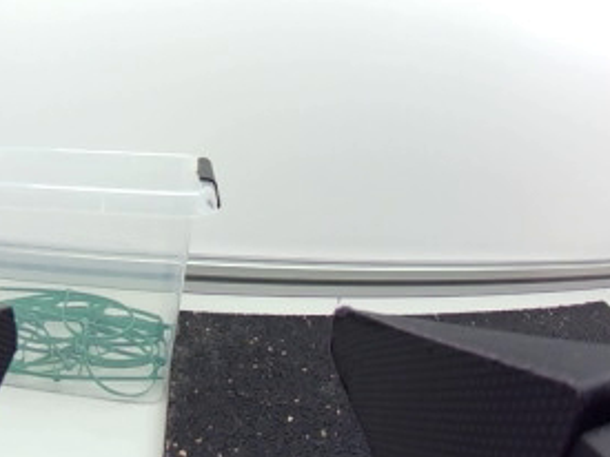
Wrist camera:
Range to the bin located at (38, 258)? About 30.8 centimetres.
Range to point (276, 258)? About 64.9 centimetres.
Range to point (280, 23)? About 58.3 centimetres.
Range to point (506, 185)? About 71.4 centimetres.
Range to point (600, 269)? About 75.4 centimetres.
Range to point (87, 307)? About 33.0 centimetres.
